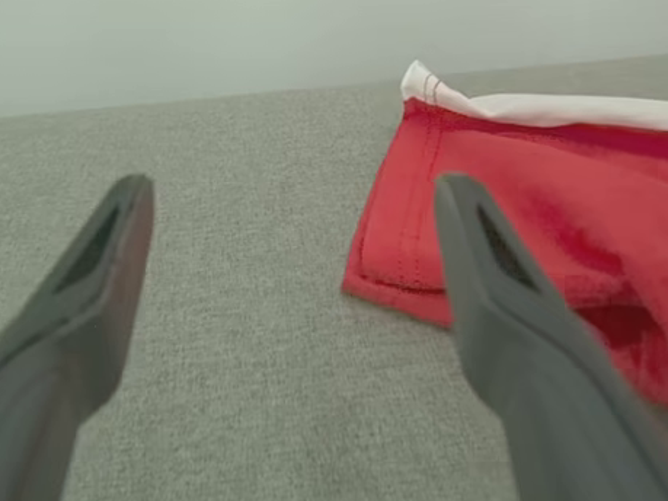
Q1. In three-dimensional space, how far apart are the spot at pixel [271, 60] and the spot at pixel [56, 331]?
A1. The spot at pixel [56, 331] lies at a distance from the spot at pixel [271, 60] of about 48.1 cm.

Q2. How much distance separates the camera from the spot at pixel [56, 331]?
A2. The distance from the camera to the spot at pixel [56, 331] is 7.9 cm.

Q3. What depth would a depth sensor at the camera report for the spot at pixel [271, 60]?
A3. The distance between the camera and the spot at pixel [271, 60] comes out to 53.4 cm.

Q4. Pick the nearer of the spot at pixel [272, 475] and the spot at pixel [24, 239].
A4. Checking the spot at pixel [272, 475] against the spot at pixel [24, 239], the one with less depth is the spot at pixel [272, 475].

